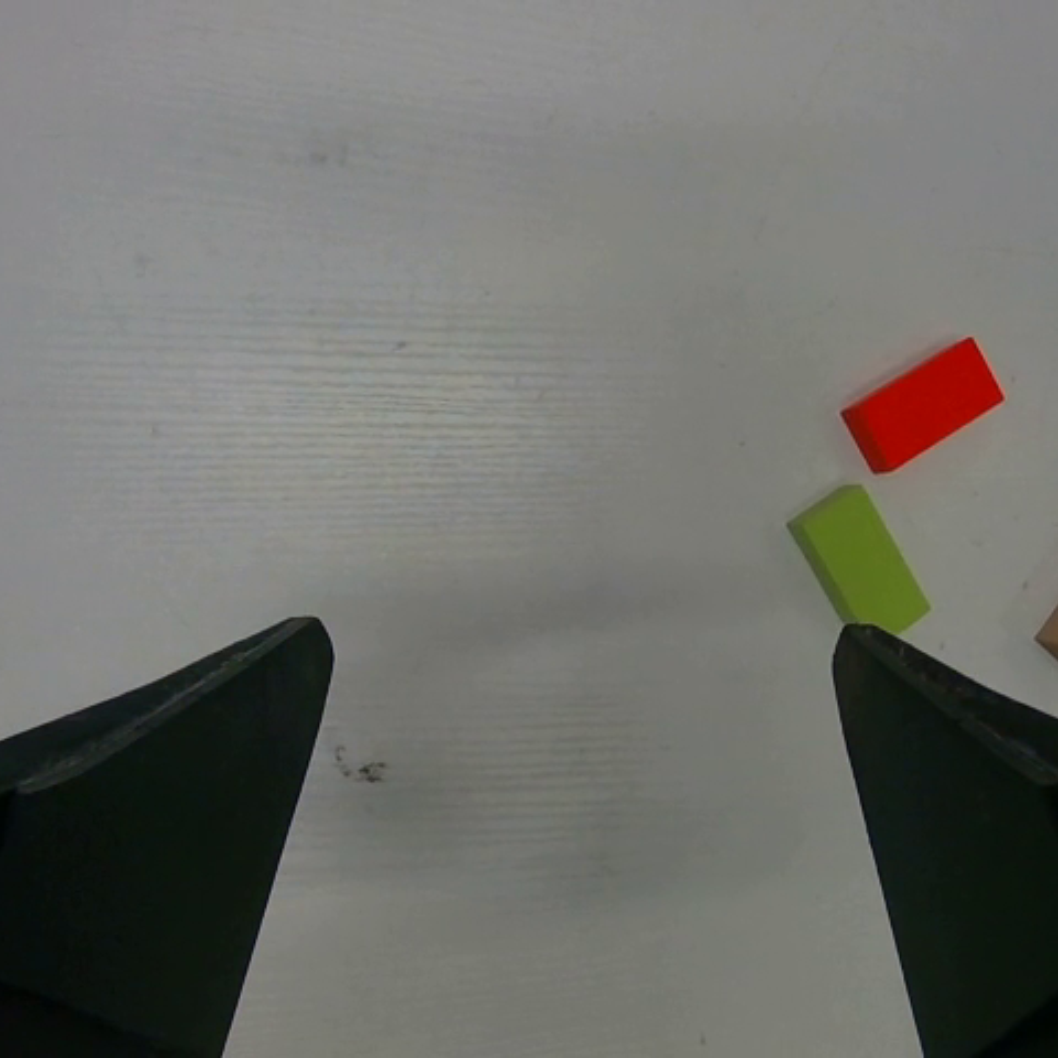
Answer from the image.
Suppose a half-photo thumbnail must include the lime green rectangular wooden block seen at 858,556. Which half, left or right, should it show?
right
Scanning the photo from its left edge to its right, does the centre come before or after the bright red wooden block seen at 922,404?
before
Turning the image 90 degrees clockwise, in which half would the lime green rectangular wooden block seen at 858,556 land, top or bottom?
bottom
